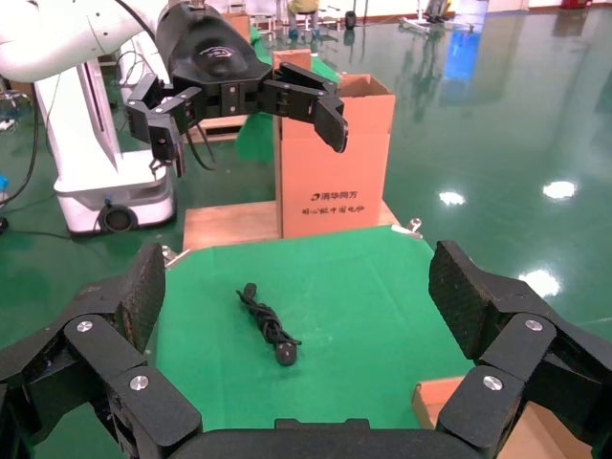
Am I right that the surface at 229,344 is closer to the camera than the surface at 429,156, or not? (Y/N)
Y
quick q: the surface at 164,236 under 100 centimetres from the cam? (Y/N)
N
Find the distance between the surface at 565,251 and the camera. In cm, please. Round it. Write numbers in words.
one hundred eighty-one centimetres
The surface at 30,305 vs the surface at 358,333: is the first one farther from the camera? (Y/N)
Y
please estimate depth for the surface at 86,132
In cm, please. Round it. Write numbers in words.
one hundred seventy-seven centimetres
Measure how far the surface at 30,305 and the surface at 565,251 are from each other. In cm, please. Round it. Write numbers in words.
two hundred twenty-four centimetres
